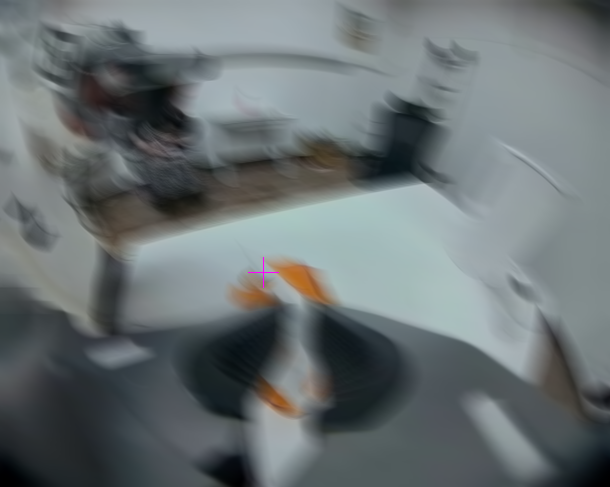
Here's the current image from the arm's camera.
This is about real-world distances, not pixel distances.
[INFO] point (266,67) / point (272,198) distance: 1575 millimetres.
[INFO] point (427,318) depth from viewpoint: 218 millimetres.
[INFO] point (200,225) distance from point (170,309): 175 millimetres.
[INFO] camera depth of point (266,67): 1279 millimetres.
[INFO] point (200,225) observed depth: 313 millimetres.
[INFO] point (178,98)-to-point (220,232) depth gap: 181 millimetres.
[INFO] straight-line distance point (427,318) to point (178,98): 451 millimetres.
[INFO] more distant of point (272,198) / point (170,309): Point (272,198).
